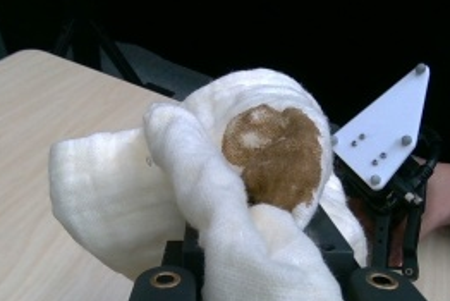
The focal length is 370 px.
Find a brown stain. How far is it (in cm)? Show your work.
Position in the image: (272, 147)
Opposite edges: (227, 158), (320, 158)
Apparent size = 320 − 227 = 93 px
Real size ≈ 2.3 cm
Depth = focal length × real size / apparent size = 370 × 2.3 / 93 = 9.2 cm
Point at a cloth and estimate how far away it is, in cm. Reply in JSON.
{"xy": [222, 167], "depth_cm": 9.0}
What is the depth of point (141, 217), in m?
0.12
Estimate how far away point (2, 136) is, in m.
0.40
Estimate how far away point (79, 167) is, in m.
0.12
